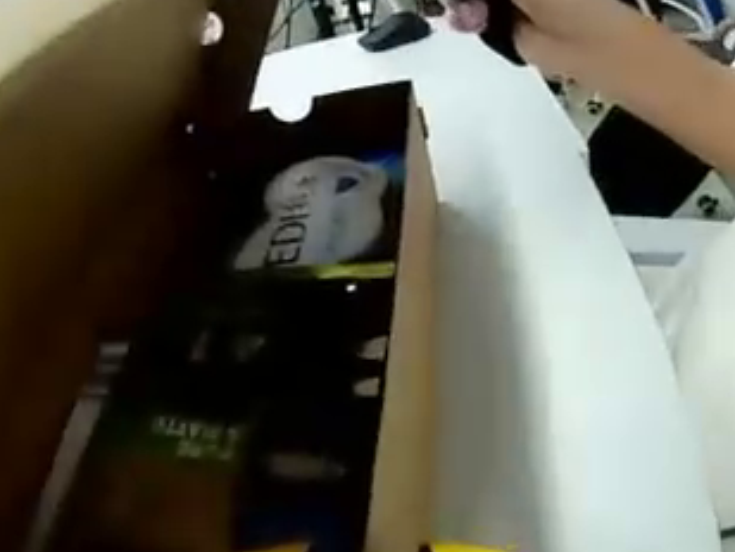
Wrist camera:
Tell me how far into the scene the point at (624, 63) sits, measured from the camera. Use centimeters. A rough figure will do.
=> Estimated at 24 centimeters.
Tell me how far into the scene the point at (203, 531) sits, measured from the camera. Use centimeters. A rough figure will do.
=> Estimated at 14 centimeters.
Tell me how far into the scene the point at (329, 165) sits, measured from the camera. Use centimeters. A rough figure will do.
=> Estimated at 28 centimeters.
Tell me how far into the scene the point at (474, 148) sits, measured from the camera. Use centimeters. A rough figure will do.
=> Estimated at 38 centimeters.
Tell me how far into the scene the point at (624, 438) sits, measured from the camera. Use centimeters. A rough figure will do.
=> Estimated at 19 centimeters.
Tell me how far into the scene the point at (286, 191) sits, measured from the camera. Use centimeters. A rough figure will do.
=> Estimated at 27 centimeters.
